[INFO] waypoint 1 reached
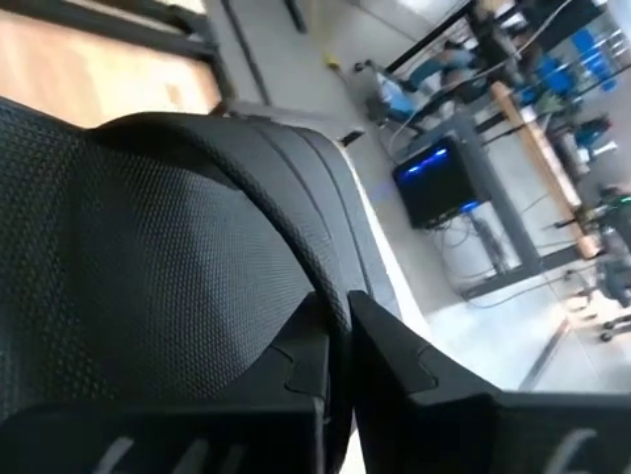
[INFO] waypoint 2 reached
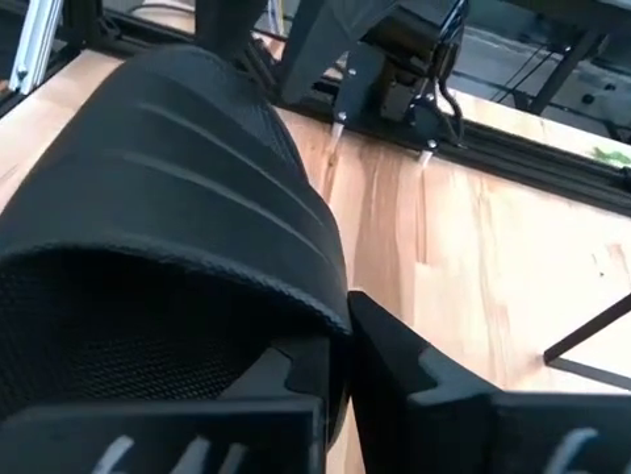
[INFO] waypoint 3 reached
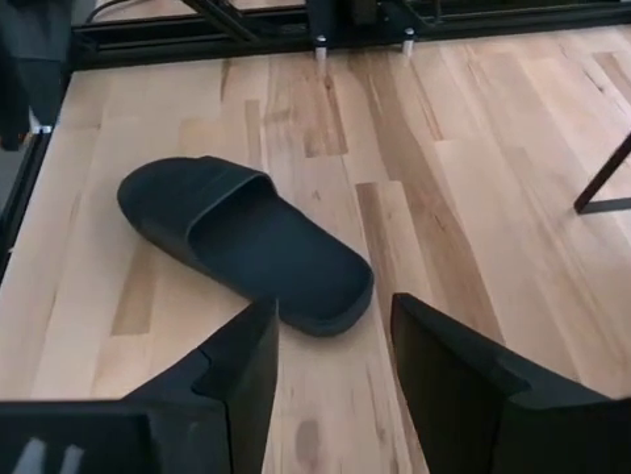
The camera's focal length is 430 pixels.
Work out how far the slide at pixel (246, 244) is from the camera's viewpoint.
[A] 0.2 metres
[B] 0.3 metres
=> [B]
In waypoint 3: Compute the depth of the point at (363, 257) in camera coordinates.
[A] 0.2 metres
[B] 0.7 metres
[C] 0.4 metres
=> [C]
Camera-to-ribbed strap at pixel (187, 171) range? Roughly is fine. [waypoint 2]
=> 0.1 metres
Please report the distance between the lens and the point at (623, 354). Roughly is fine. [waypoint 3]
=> 0.3 metres
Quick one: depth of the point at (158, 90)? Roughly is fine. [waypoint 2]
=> 0.1 metres
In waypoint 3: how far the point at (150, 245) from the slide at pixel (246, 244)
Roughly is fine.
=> 0.1 metres
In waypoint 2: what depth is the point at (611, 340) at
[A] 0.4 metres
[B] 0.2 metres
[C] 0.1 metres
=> [A]
